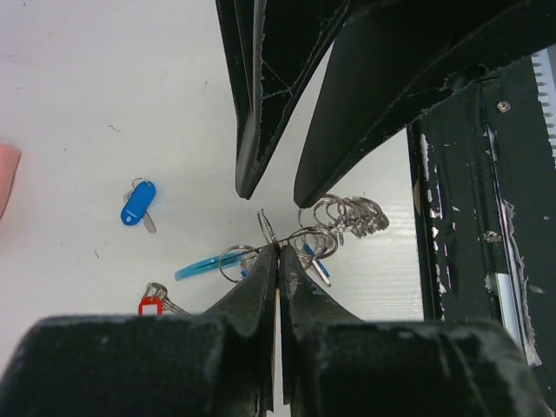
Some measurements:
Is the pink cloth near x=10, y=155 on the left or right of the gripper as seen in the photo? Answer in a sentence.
The pink cloth near x=10, y=155 is positioned to the gripper's left.
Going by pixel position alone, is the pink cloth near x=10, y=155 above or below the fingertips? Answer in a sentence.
In the 2D image, the pink cloth near x=10, y=155 is above the fingertips.
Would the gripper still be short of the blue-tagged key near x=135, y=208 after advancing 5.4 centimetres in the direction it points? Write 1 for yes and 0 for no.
1
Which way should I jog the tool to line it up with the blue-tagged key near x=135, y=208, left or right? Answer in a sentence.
With the gripper as reference, the blue-tagged key near x=135, y=208 sits to the left.
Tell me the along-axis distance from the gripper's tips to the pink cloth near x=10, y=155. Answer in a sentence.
Projected onto the approach axis, the distance from the fingertips to the pink cloth near x=10, y=155 comes to 193 millimetres.
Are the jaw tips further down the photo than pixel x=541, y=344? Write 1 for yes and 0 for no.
0.
